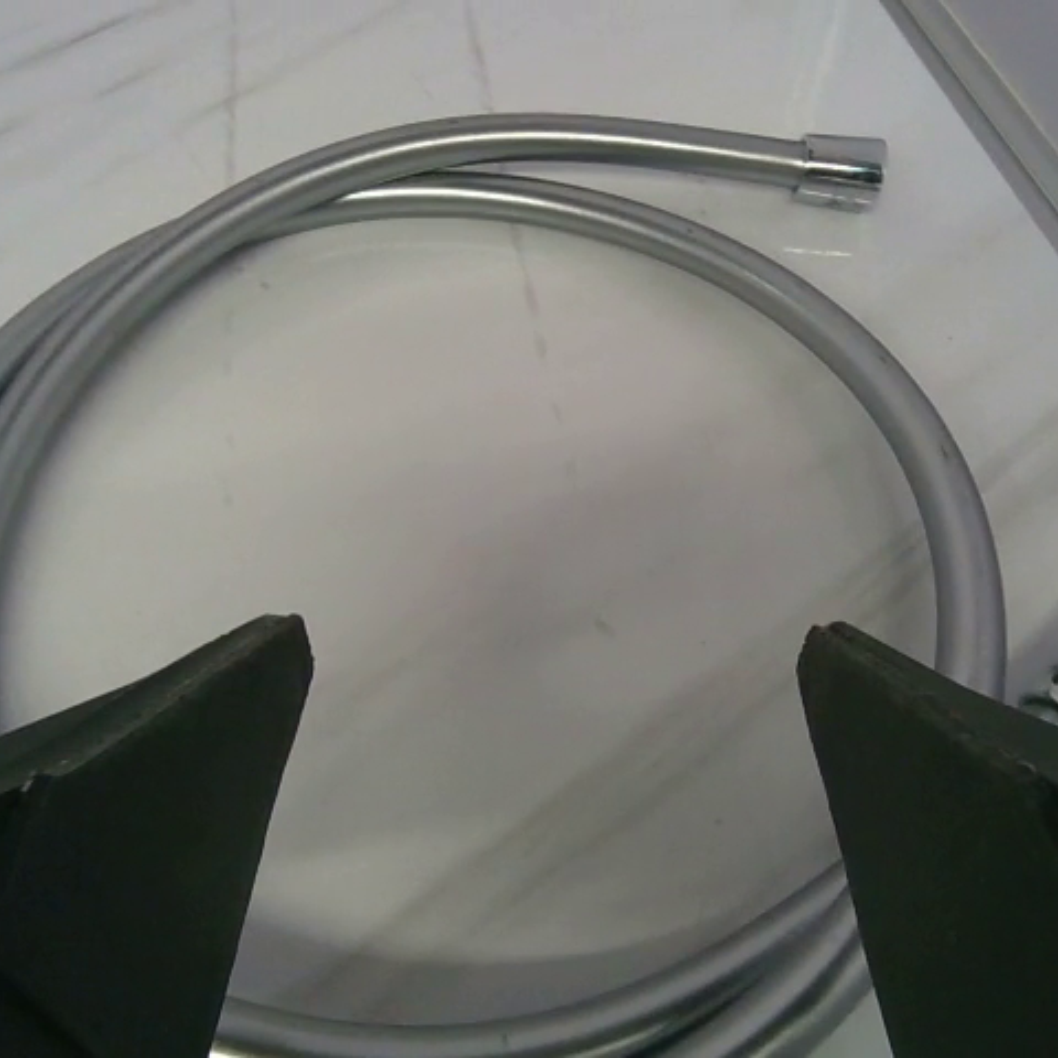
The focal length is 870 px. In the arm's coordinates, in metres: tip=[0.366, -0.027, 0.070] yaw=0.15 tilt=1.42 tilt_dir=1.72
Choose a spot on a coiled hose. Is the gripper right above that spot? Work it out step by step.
Coiled hose: pixel (918, 419)
Spot straight below the gripper: (543, 751)
Offset right in the image ~ 0.097 m
Offset up in the image ~ 0.081 m
Image right, in the arm's axes = (cos(yaw), sin(yaw)) = (cos(0.15), sin(0.15)) = (0.989, 0.149)
Image up, in the arm's axes = (-sin(yaw), cos(yaw)) = (-0.149, 0.989)
Move = offset right * image right + offset up * image up = 0.097 * (0.989, 0.149) + 0.081 * (-0.149, 0.989) = (0.084, 0.095) m
Goal = tip + move = (0.366, -0.027) + (0.084, 0.095) = (0.450, 0.068) m
Distance to move = sqrt(0.084**2 + 0.095**2) = 0.127 m
Lined up (within 0.02 m)? 0.127 >= 0.02, so no
